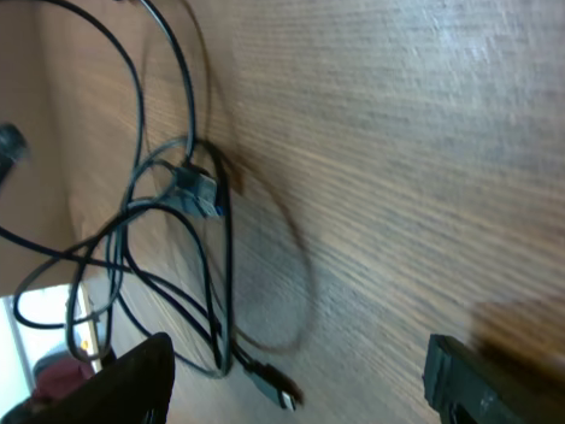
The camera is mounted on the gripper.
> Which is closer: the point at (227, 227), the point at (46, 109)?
The point at (227, 227)
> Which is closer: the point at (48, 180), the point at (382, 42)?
The point at (382, 42)
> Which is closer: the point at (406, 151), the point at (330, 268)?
The point at (406, 151)
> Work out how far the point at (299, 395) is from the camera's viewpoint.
172 millimetres
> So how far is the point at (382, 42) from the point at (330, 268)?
74 millimetres
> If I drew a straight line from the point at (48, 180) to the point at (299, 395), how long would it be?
734 millimetres
